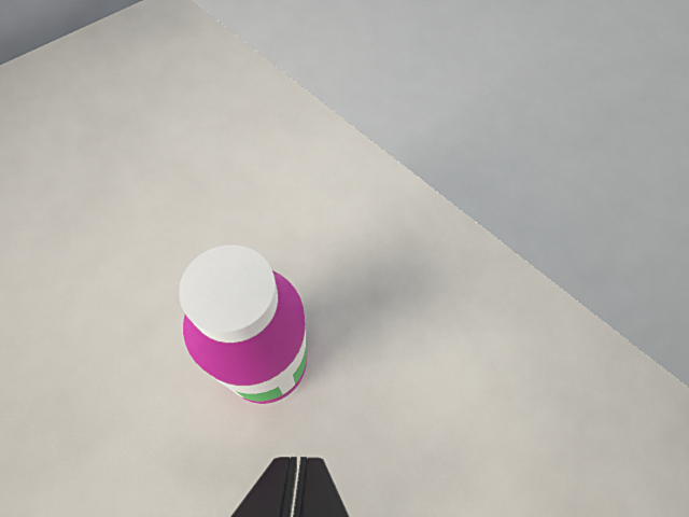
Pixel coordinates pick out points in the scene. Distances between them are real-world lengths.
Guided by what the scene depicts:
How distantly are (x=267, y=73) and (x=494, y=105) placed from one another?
1135 mm

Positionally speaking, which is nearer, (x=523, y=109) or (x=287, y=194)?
(x=287, y=194)

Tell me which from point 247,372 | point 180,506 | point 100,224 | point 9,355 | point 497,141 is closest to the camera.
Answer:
point 247,372

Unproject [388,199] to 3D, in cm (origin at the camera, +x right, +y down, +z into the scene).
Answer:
(3.2, -4.3, 29.2)

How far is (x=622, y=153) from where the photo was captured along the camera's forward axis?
4.020ft

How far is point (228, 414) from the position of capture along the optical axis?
22.2cm

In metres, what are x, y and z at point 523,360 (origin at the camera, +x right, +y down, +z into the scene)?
(0.112, 0.063, 0.247)

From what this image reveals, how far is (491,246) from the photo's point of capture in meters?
0.281

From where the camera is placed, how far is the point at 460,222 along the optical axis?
0.288 metres

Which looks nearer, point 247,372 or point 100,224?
point 247,372

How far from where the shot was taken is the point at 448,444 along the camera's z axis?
8.79 inches

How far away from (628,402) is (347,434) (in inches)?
6.77

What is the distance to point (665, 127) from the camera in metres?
1.289

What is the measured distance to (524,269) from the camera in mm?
275

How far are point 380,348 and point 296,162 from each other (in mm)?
151

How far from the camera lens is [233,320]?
4.84 inches

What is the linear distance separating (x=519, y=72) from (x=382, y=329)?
1412 mm
